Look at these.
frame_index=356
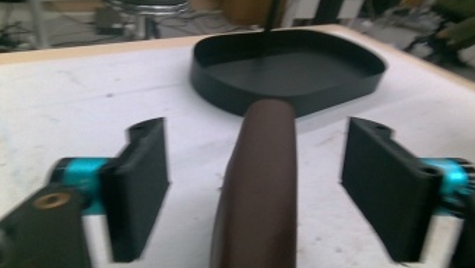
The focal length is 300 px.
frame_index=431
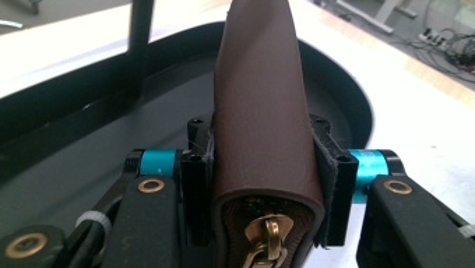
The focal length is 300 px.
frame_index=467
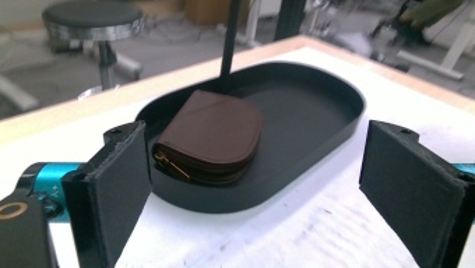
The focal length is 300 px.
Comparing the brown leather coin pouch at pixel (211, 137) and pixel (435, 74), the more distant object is pixel (435, 74).
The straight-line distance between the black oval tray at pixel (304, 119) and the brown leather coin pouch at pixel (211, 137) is 15.0 cm.
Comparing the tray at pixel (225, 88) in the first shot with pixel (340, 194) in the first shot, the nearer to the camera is pixel (340, 194) in the first shot.
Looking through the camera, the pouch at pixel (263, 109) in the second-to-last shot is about 9.3 cm away.
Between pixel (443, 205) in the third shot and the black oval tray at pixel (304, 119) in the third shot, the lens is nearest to pixel (443, 205) in the third shot.
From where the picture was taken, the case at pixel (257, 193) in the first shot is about 11.2 cm away.
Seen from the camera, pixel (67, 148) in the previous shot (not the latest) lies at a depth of 16.0 cm.
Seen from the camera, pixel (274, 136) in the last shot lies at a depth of 34.4 cm.
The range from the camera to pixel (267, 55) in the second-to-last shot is 11.3 cm.
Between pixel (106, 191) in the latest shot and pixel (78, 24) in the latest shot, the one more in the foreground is pixel (106, 191) in the latest shot.
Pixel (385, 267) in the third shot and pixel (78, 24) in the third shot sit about 95.4 cm from each other.
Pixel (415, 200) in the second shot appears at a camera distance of 7.0 cm.
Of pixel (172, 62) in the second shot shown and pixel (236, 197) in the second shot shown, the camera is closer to pixel (236, 197) in the second shot shown.
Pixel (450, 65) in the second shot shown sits 236.1 cm from the camera.
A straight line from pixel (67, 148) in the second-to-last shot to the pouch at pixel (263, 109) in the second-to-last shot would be 12.1 cm long.
